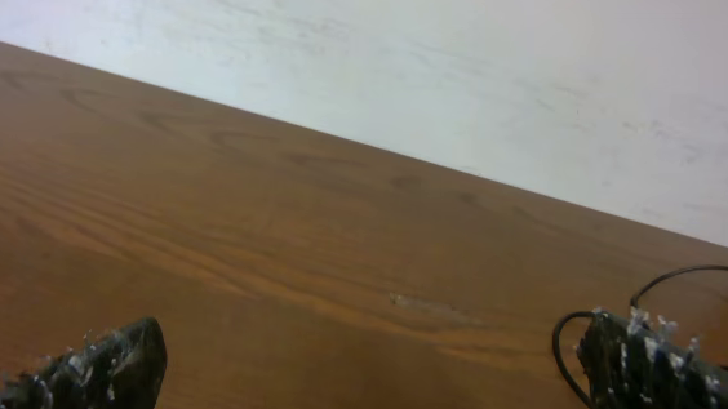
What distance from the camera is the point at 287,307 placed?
323 millimetres

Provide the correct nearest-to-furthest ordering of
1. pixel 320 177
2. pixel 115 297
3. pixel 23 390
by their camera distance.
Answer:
pixel 23 390 < pixel 115 297 < pixel 320 177

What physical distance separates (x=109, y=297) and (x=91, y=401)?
0.259 m

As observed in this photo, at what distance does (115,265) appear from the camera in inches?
12.50

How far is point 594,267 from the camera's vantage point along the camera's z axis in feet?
1.583

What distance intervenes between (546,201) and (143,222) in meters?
0.514

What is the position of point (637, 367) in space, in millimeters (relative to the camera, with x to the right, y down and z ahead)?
(50, 30, 76)

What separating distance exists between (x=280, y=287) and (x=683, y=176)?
57.1 cm

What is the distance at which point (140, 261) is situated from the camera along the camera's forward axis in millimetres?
327

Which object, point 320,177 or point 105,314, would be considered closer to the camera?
point 105,314

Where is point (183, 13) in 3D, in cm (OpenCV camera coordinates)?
(-24.3, -25.8, 56.3)

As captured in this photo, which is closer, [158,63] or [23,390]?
[23,390]

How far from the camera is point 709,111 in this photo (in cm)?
53.1

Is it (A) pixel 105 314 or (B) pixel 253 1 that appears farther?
(B) pixel 253 1

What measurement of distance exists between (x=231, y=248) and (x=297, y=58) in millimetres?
315

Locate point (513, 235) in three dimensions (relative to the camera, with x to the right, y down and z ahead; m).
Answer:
(0.178, 0.037, 0.500)

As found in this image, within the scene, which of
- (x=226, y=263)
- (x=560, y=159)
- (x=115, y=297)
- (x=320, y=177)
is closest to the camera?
(x=115, y=297)

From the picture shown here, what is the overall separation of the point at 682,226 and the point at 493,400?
50.0 centimetres

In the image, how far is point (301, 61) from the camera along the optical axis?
0.571m

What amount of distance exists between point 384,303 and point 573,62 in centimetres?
40.1

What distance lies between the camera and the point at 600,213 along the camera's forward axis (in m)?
0.618

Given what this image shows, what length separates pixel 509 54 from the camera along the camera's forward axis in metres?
0.531

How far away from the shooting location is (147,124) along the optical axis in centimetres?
51.3
